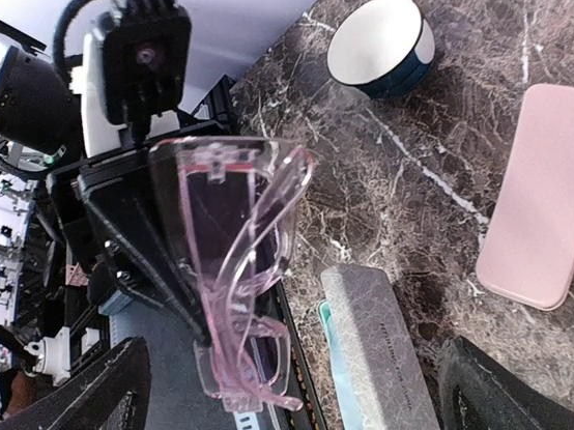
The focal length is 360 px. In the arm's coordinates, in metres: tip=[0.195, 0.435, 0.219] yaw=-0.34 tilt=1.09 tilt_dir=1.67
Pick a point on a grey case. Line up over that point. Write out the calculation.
Grey case: at (389, 383)
Where the gripper would land: (464, 344)
Gap right in the picture ≈ -0.035 m
Gap up in the picture ≈ -0.020 m
Picture right, in the arm's axes = (cos(yaw), sin(yaw)) = (cos(-0.34), sin(-0.34)) = (0.943, -0.333)
Picture up, in the arm's axes = (-sin(yaw), cos(yaw)) = (0.333, 0.943)
Move = gap right · picture right + gap up · picture up = -0.035 · (0.943, -0.333) + (-0.020) · (0.333, 0.943) = (-0.040, -0.007) m
Goal = tip + move = (0.195, 0.435) + (-0.040, -0.007) = (0.155, 0.428) m
Length of the move = √((-0.040)² + (-0.007)²) = 0.041 m
Lined up already (within 0.02 m)? 0.041 ≥ 0.02, so no
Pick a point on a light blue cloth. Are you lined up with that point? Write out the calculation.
Light blue cloth: at (349, 414)
Where the gripper would land: (464, 344)
Gap right in the picture ≈ -0.097 m
Gap up in the picture ≈ -0.053 m
Picture right, in the arm's axes = (cos(yaw), sin(yaw)) = (cos(-0.34), sin(-0.34)) = (0.943, -0.333)
Picture up, in the arm's axes = (-sin(yaw), cos(yaw)) = (0.333, 0.943)
Move = gap right · picture right + gap up · picture up = -0.097 · (0.943, -0.333) + (-0.053) · (0.333, 0.943) = (-0.109, -0.018) m
Goal = tip + move = (0.195, 0.435) + (-0.109, -0.018) = (0.086, 0.417) m
Length of the move = √((-0.109)² + (-0.018)²) = 0.110 m
Lined up (within 0.02 m)? 0.110 ≥ 0.02, so no
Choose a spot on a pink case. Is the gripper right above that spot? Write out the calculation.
Pink case: at (528, 256)
Where the gripper would land: (464, 344)
Gap right in the picture ≈ 0.062 m
Gap up in the picture ≈ 0.050 m
Picture right, in the arm's axes = (cos(yaw), sin(yaw)) = (cos(-0.34), sin(-0.34)) = (0.943, -0.333)
Picture up, in the arm's axes = (-sin(yaw), cos(yaw)) = (0.333, 0.943)
Move = gap right · picture right + gap up · picture up = 0.062 · (0.943, -0.333) + 0.050 · (0.333, 0.943) = (0.075, 0.027) m
Goal = tip + move = (0.195, 0.435) + (0.075, 0.027) = (0.270, 0.462) m
Length of the move = √(0.075² + 0.027²) = 0.080 m
Lined up (within 0.02 m)? 0.080 ≥ 0.02, so no
